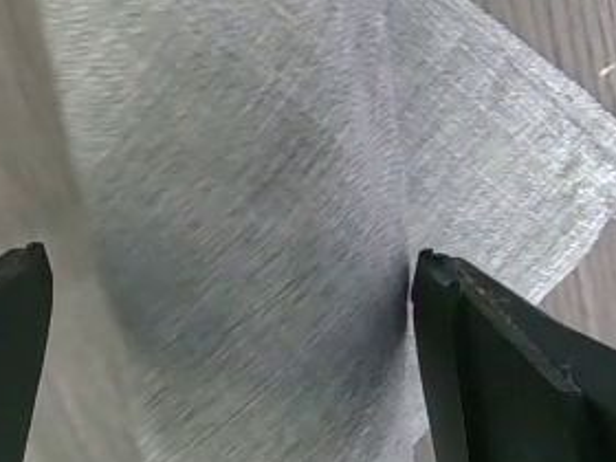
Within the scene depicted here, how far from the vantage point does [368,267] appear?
14.6cm

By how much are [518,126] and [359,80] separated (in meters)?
0.053

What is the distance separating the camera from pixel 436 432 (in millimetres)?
148

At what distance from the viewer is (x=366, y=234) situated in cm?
14.5

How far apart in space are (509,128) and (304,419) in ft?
0.251

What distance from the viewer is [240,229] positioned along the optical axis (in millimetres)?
136

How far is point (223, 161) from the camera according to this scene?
0.133 metres

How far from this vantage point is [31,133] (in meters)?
0.158

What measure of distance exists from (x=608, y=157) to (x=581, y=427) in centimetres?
11.8

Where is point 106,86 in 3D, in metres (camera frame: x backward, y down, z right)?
(-0.127, -0.022, -0.030)

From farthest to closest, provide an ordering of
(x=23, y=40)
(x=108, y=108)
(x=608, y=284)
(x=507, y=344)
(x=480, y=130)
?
(x=608, y=284)
(x=480, y=130)
(x=23, y=40)
(x=108, y=108)
(x=507, y=344)

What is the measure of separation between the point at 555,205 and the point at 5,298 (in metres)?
0.121

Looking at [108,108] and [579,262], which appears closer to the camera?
[108,108]

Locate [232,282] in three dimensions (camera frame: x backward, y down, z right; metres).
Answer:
(-0.138, 0.008, -0.012)

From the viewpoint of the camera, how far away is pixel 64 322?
0.175 m

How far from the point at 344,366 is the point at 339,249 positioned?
2.0 centimetres

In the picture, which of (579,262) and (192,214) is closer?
(192,214)

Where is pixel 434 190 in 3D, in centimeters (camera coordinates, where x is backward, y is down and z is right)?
(-18.3, -0.9, 2.6)

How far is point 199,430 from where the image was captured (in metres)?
0.143

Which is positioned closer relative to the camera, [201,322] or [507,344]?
[507,344]

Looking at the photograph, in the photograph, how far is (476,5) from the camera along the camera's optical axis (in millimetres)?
169

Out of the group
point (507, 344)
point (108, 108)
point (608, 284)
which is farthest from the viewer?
point (608, 284)

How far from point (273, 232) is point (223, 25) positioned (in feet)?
0.110
